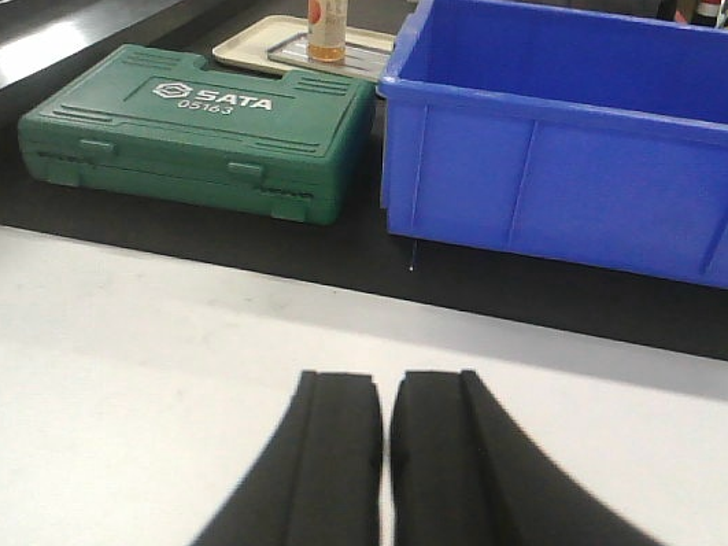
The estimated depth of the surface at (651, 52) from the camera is 84.5 centimeters.
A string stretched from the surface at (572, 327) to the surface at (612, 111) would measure 21.1 centimeters.
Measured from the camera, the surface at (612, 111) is 57.5 centimeters away.
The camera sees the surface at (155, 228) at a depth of 73.1 centimeters.
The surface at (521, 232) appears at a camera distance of 67.3 centimeters.
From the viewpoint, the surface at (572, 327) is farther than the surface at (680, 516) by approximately 15.9 centimeters.
